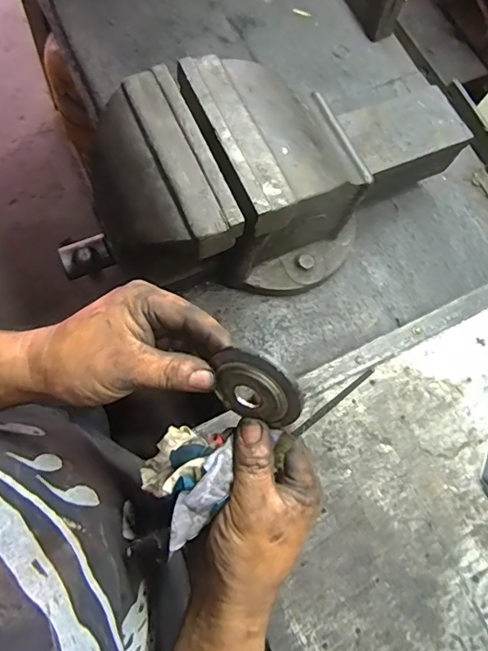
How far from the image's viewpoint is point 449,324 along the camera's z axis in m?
0.711

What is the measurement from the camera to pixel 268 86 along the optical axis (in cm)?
51.2

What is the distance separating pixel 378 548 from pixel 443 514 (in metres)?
0.097

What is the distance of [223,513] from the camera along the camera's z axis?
344mm

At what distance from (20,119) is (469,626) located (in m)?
1.826

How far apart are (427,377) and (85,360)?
51.0 cm

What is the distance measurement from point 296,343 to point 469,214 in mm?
395

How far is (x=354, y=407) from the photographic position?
65.4 centimetres

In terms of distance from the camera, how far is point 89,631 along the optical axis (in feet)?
0.977

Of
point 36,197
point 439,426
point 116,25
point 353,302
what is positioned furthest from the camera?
point 36,197

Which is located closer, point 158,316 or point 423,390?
point 158,316

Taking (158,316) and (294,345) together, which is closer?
(158,316)

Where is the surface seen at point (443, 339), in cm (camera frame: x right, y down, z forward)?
(29.1, 1.8, 70.0)

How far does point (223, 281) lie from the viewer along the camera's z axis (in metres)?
0.695

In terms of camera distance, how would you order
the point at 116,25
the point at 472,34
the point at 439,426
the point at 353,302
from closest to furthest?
1. the point at 439,426
2. the point at 353,302
3. the point at 116,25
4. the point at 472,34

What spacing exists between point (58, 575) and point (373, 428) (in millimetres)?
449

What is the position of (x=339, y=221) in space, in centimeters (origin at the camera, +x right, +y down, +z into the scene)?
(13.3, -14.5, 65.1)

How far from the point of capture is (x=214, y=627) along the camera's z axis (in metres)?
0.345

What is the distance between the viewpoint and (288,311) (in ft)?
2.350

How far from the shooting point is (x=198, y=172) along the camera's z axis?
44.8 centimetres

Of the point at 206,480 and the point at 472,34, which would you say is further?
the point at 472,34

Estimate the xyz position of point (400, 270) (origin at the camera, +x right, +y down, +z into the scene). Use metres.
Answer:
(0.254, -0.092, 0.766)

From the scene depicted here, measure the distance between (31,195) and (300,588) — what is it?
1465 millimetres
